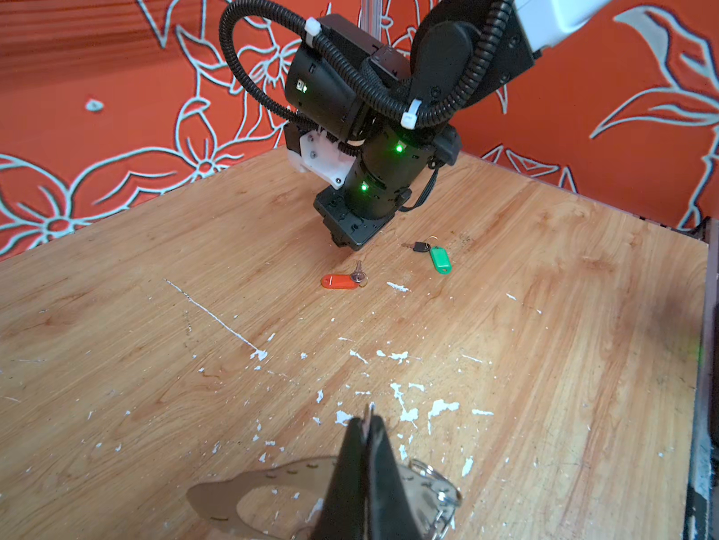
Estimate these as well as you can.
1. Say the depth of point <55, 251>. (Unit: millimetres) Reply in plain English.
The z-distance from the camera to point <55, 251> is 422 millimetres.
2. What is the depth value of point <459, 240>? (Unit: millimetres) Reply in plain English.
Point <459, 240> lies at roughly 449 millimetres from the camera.
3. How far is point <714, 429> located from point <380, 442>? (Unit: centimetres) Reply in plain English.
Straight-line distance, point <714, 429> to point <380, 442>: 37.8 centimetres.
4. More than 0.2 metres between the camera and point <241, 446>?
yes
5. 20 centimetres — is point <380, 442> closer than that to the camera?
yes
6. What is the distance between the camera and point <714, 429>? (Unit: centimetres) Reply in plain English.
The depth of point <714, 429> is 27.2 centimetres.
